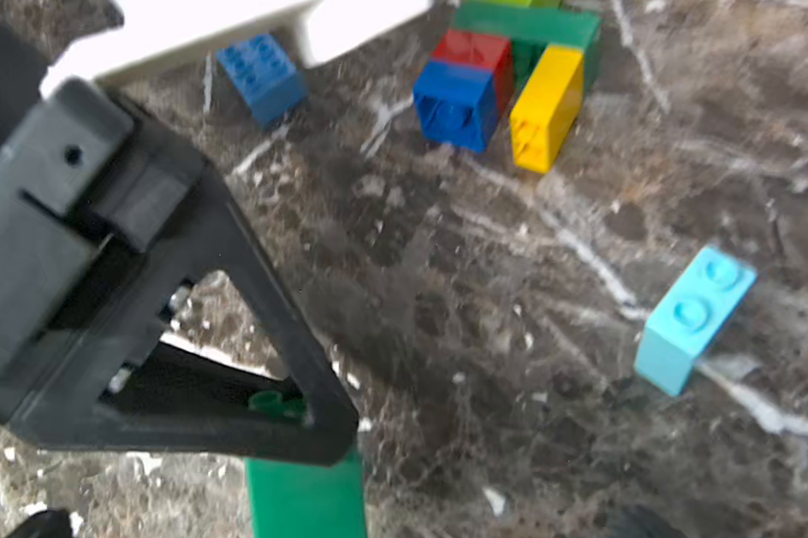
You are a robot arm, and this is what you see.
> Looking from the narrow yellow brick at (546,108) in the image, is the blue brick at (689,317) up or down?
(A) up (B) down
B
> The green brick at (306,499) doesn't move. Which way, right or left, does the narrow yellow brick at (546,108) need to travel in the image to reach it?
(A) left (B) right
A
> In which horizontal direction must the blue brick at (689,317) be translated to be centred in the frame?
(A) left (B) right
A
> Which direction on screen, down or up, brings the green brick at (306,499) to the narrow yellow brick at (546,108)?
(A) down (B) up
B
